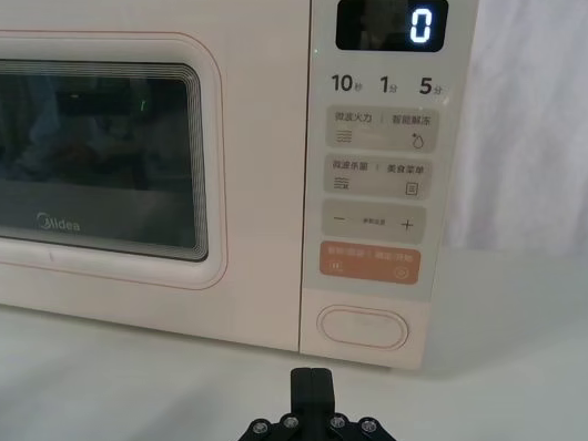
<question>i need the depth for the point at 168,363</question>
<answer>301 mm</answer>
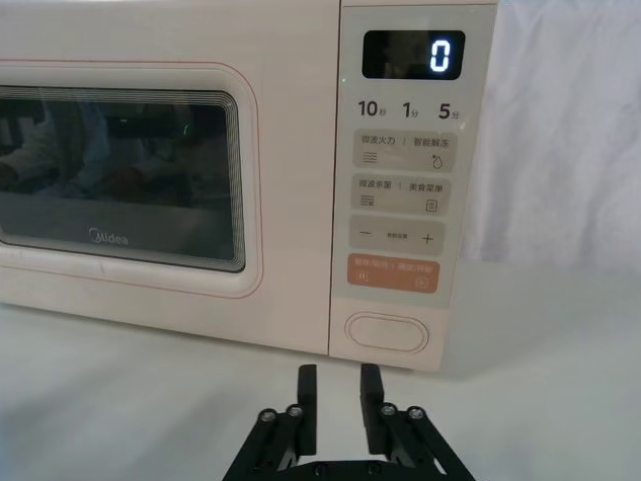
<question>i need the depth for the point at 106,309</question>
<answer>330 mm</answer>
